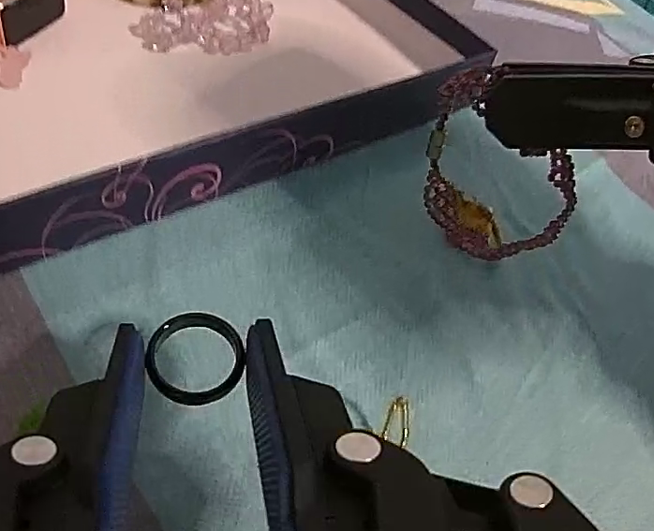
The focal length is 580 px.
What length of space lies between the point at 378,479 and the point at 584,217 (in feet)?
0.648

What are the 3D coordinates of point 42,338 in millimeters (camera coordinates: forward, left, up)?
(145, 78, -22)

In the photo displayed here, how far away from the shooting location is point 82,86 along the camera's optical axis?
20.6 cm

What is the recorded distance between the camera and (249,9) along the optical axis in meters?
0.262

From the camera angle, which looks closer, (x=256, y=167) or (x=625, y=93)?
(x=625, y=93)

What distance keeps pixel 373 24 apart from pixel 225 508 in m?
0.249

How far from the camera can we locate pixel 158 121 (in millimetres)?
205

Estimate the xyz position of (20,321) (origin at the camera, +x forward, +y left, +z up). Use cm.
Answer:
(14.6, 8.5, -1.8)

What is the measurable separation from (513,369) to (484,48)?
0.146 metres

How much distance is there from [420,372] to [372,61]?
6.33 inches

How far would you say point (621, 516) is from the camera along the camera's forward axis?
0.515 ft

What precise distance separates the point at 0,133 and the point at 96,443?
0.152 metres

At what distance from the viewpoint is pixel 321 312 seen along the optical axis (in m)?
0.176

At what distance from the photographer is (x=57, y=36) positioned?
221 mm

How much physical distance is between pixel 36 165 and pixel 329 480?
15.4 centimetres

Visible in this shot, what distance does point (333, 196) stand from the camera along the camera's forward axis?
0.678 feet

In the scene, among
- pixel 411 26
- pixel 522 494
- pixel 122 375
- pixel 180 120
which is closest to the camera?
pixel 522 494

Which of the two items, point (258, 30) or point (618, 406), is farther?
point (258, 30)

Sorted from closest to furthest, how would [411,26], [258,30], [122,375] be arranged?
[122,375] < [258,30] < [411,26]

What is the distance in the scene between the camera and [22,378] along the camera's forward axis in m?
0.137

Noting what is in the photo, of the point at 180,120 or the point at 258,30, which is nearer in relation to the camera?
the point at 180,120

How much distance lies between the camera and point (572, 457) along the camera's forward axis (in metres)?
0.166

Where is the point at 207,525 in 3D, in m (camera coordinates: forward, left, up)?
(0.130, 0.026, -0.065)
